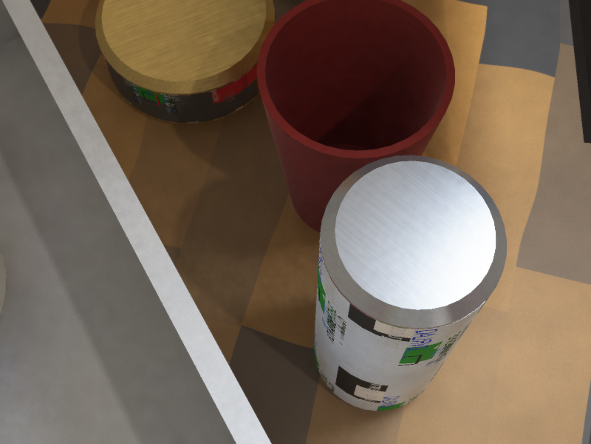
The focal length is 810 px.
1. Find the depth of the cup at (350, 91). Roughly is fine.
About 14 inches from the camera.
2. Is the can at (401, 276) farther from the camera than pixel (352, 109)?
nope
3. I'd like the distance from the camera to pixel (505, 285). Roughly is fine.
Its depth is about 14 inches.
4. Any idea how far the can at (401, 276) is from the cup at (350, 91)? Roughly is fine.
Straight line: 6 inches.
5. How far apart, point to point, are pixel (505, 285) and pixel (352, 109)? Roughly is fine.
I'd say 4 inches.
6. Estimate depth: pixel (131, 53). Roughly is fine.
Its depth is about 15 inches.
